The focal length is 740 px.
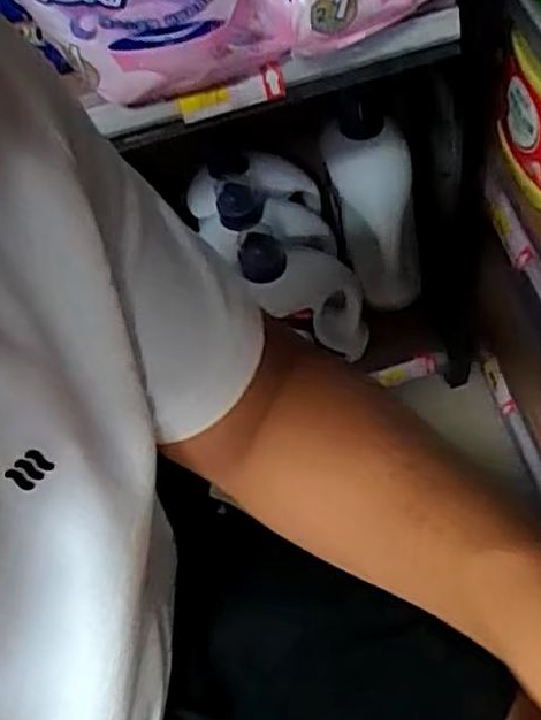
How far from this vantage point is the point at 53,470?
0.949 ft

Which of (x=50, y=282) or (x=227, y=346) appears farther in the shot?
(x=227, y=346)

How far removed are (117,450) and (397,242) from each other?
0.847m

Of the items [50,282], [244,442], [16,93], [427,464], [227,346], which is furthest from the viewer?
[244,442]

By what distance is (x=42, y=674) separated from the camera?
332 mm

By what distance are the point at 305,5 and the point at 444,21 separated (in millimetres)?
148

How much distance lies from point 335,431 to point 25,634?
155mm

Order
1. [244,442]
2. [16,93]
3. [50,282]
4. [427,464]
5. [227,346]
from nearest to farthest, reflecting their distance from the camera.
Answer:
[16,93]
[50,282]
[427,464]
[227,346]
[244,442]

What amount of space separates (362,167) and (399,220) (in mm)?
95

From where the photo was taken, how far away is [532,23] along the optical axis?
2.248 feet

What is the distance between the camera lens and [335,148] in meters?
1.043

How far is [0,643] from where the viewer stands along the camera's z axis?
31.4 cm

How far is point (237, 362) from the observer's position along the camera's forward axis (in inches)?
13.11

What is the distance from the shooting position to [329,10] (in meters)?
0.578

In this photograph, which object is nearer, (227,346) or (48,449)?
(48,449)

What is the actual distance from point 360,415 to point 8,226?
16.4 cm

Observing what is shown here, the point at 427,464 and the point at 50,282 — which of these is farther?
the point at 427,464

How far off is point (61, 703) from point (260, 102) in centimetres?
51.9

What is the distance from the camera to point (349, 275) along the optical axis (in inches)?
39.86

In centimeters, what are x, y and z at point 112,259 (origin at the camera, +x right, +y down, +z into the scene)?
(-5.7, -3.7, 27.6)

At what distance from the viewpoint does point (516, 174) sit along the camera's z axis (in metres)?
0.836

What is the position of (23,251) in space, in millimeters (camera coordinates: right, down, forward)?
(-82, -36, 254)

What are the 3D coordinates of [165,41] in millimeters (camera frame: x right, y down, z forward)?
(-81, -249, 585)
